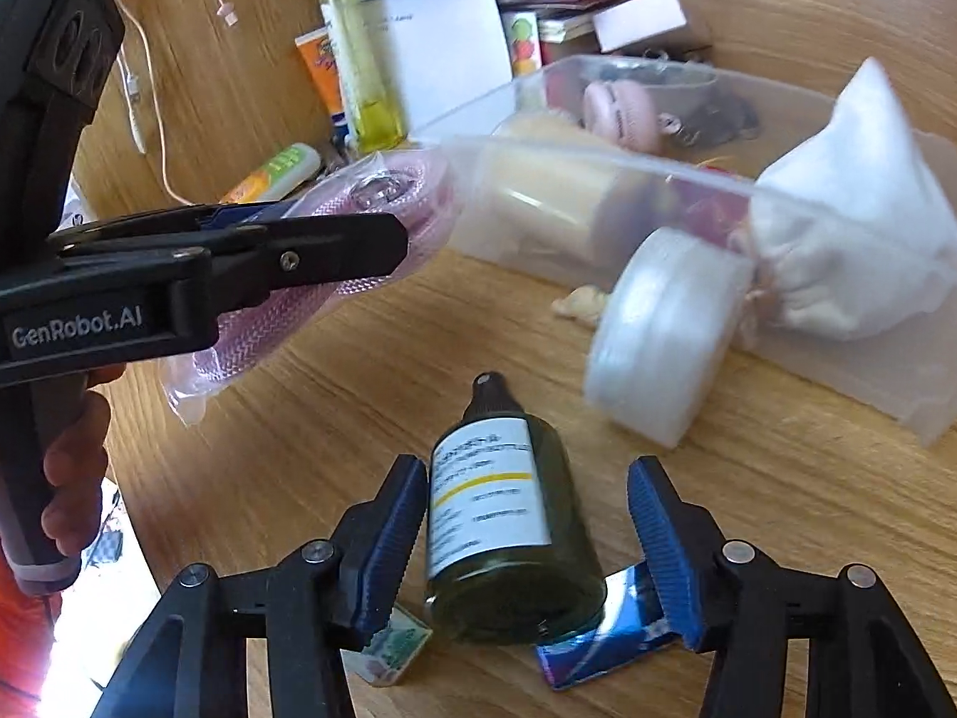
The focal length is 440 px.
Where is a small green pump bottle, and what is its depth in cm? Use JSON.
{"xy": [514, 564], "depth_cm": 8.4}
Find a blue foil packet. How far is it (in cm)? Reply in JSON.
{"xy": [632, 628], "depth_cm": 10.0}
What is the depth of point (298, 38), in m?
0.305
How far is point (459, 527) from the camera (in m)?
0.094
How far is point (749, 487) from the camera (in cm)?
12.8
